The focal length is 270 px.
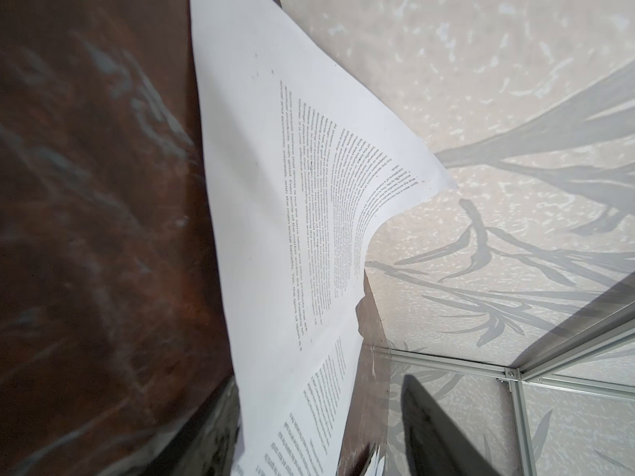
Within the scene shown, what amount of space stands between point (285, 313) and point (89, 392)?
0.098 metres

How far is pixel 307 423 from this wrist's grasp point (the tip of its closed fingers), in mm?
122

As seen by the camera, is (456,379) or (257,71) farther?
(456,379)

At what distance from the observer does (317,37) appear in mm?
193

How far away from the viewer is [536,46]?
0.174m

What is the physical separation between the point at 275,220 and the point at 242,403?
81 millimetres

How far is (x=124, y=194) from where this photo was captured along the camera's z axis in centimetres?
7.1

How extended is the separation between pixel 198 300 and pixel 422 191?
0.805 ft

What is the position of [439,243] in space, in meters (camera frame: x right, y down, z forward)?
(0.173, 0.007, 0.379)

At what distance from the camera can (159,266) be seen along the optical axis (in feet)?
0.265

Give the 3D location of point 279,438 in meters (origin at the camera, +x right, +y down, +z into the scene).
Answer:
(-0.022, 0.108, 0.154)

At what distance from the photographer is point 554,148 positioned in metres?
0.231

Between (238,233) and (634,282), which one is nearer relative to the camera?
(238,233)

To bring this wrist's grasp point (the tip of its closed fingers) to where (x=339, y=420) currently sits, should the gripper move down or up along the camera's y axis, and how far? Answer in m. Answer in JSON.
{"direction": "down", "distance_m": 0.123}

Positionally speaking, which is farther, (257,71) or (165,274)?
(257,71)

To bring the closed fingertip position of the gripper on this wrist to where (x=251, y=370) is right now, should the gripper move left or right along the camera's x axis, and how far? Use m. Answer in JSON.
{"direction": "left", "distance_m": 0.031}

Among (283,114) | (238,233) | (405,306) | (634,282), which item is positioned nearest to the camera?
(238,233)

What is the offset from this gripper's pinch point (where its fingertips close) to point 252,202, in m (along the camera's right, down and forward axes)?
(-0.030, -0.066, 0.029)

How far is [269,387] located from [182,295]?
0.079 metres

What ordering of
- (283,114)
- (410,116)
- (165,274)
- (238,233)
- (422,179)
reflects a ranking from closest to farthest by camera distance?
(165,274)
(238,233)
(283,114)
(410,116)
(422,179)

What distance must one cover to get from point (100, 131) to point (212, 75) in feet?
0.157

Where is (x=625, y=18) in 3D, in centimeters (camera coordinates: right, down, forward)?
(18.1, -12.1, 15.6)

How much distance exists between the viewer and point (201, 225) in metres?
0.096

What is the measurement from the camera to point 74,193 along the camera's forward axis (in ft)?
0.198

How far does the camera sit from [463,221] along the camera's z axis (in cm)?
33.2

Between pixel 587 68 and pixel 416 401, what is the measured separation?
0.238 metres

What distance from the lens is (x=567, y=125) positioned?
0.213 meters
